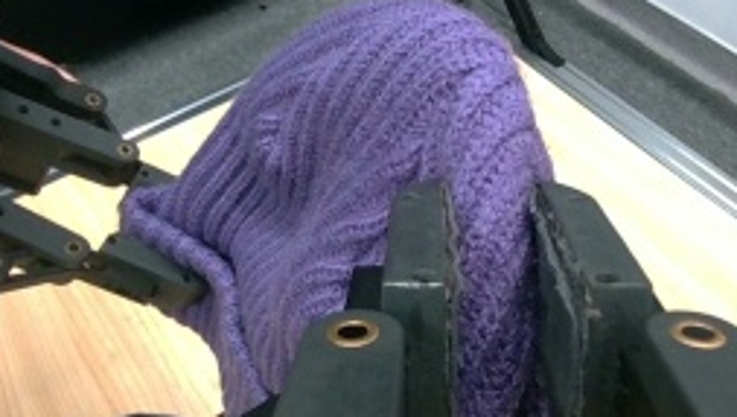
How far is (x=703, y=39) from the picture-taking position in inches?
53.78

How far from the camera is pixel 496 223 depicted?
0.322 feet

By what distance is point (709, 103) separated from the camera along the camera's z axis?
1.324m

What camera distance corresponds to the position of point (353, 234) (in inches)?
5.16

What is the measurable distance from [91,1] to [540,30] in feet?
3.175

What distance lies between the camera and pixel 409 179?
124mm

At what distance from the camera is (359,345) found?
0.068 m

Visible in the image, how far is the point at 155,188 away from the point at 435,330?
170mm

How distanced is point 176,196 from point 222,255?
26 mm

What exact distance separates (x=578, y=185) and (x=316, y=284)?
0.378 meters

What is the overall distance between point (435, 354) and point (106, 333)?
0.393 m

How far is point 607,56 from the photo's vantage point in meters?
1.447

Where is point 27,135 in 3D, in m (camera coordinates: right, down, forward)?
(-0.113, -0.025, 0.223)

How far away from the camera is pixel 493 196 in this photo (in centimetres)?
10.2

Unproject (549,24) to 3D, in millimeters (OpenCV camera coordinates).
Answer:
(455, -462, 1542)

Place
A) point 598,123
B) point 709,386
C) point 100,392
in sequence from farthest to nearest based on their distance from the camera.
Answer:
point 598,123 → point 100,392 → point 709,386

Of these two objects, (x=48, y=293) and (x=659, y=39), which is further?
(x=659, y=39)

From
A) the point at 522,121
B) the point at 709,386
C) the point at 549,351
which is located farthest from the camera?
the point at 522,121

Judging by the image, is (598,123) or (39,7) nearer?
(598,123)

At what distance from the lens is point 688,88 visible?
1.359 metres

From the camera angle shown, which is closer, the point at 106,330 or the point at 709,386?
the point at 709,386

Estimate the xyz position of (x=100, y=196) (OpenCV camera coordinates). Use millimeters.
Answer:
(-199, -9, 497)

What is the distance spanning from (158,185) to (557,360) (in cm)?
18.0
